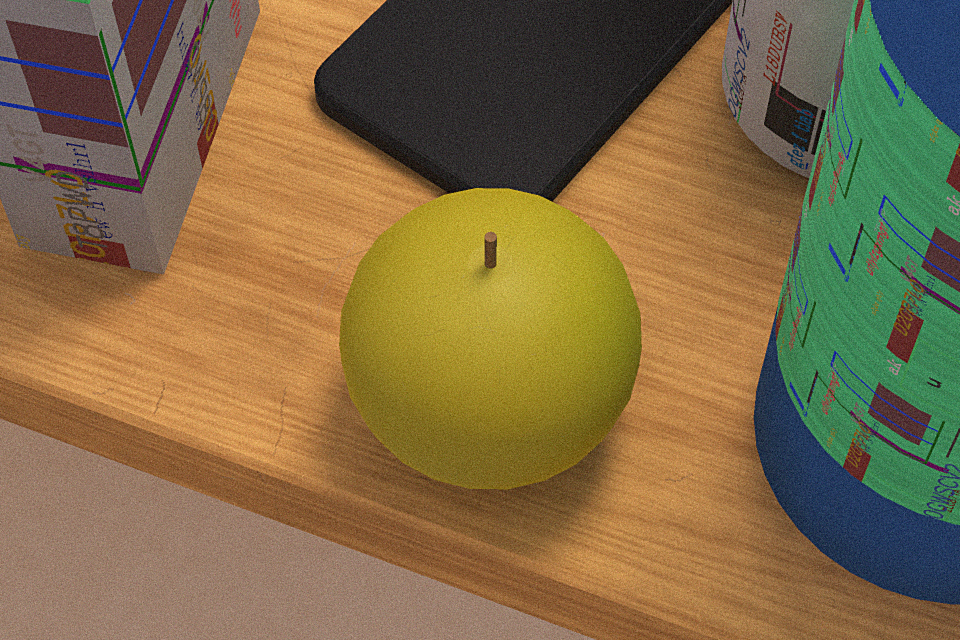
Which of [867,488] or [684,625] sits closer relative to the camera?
[867,488]

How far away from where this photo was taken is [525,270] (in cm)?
39.3

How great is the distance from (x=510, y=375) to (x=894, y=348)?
0.266 feet

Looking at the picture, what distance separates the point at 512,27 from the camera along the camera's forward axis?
495mm

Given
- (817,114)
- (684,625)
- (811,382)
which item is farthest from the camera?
(817,114)

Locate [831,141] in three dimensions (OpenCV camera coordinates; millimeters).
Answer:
(64, -33, 343)

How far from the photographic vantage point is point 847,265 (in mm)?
348

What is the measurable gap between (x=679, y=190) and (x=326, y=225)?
0.090 metres

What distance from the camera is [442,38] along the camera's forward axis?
493 mm

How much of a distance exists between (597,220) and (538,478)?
3.46 inches

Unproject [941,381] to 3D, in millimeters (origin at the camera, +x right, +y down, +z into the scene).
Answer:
(85, 11, 346)

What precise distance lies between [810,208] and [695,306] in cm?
9.7

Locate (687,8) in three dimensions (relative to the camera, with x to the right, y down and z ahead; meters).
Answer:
(0.055, -0.082, 0.498)

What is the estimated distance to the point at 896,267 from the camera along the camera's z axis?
1.087 feet

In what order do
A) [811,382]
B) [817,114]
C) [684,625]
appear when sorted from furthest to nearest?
[817,114] → [684,625] → [811,382]

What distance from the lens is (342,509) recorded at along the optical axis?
0.439 m

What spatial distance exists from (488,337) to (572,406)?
0.079ft

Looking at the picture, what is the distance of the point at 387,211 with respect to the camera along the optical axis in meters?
0.475

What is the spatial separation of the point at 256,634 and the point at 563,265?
85.9 centimetres

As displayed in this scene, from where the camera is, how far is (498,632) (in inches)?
47.74

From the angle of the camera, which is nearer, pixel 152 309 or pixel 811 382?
pixel 811 382

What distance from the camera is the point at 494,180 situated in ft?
1.541
